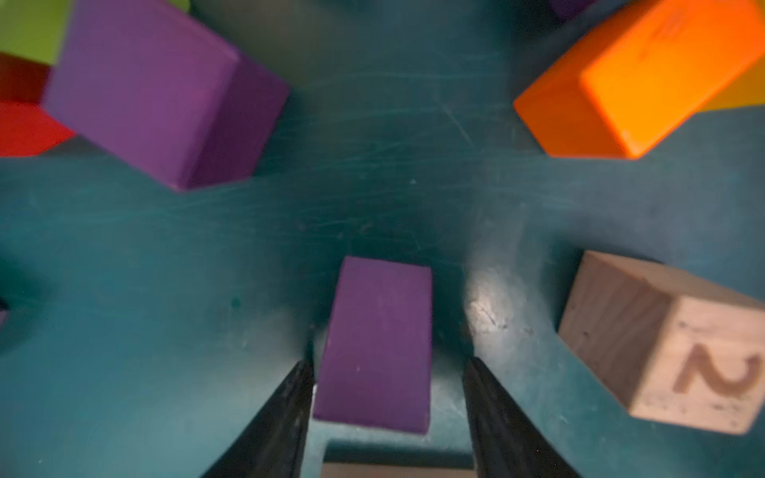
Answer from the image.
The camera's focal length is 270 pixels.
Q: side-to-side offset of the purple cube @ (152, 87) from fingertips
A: left: 5 centimetres
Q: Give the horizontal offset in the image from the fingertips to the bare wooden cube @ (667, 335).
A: right: 6 centimetres
